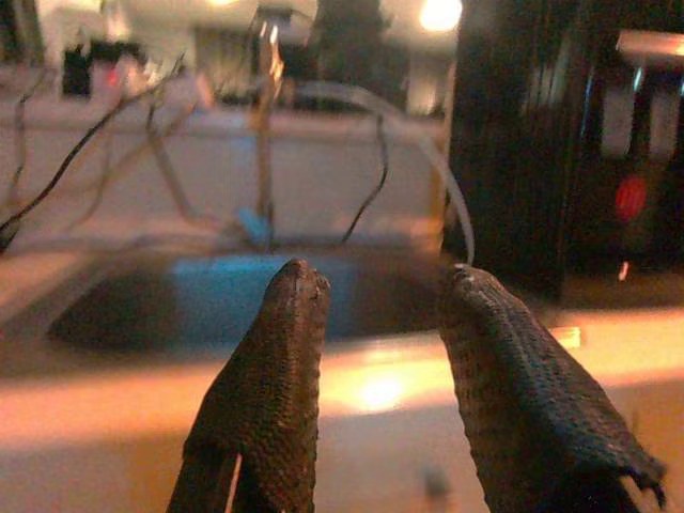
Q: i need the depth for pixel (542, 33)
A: The depth is 48.2 cm.
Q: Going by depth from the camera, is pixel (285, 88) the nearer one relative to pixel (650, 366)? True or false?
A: False
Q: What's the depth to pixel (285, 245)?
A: About 74.5 cm from the camera.
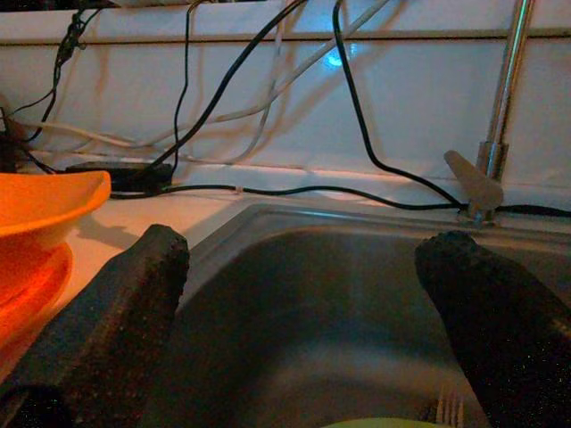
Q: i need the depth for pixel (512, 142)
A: The depth is 40.5 cm.
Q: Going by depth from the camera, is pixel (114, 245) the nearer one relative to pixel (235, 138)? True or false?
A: True
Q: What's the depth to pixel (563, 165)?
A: About 40.1 cm from the camera.
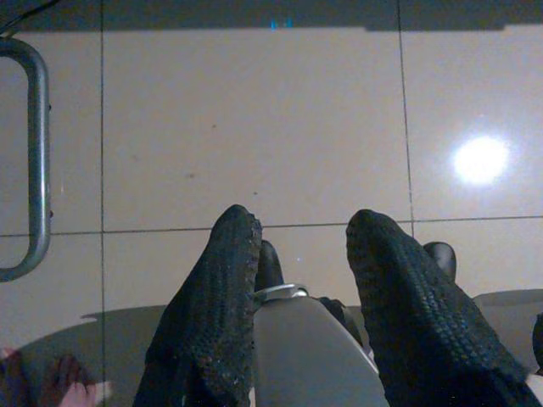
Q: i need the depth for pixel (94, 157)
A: The depth is 61.5 cm.
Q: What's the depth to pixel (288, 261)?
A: About 62.6 cm from the camera.
